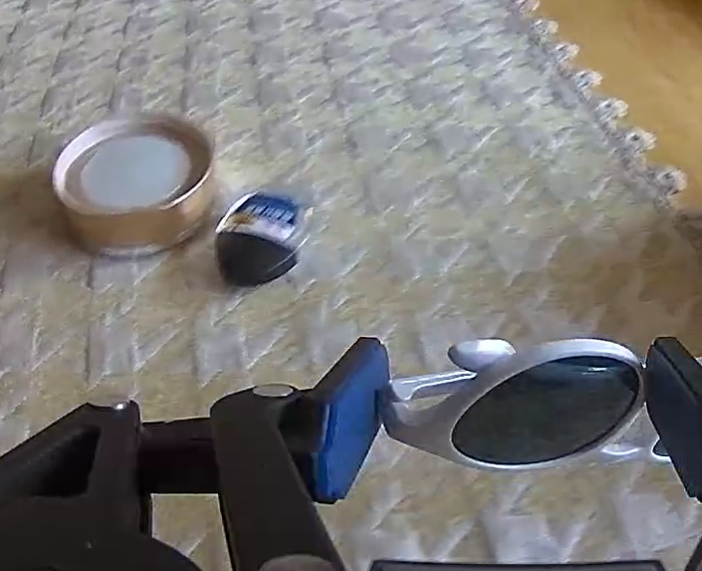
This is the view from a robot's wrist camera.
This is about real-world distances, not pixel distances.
[INFO] Distance (pixel (x=689, y=255), pixel (x=315, y=95)): 22.3 cm
[INFO] pixel (x=268, y=467) depth: 8.6 cm
[INFO] pixel (x=689, y=255) depth from viewpoint: 32.5 cm
[INFO] direct distance pixel (x=328, y=0)–pixel (x=363, y=493): 37.2 cm
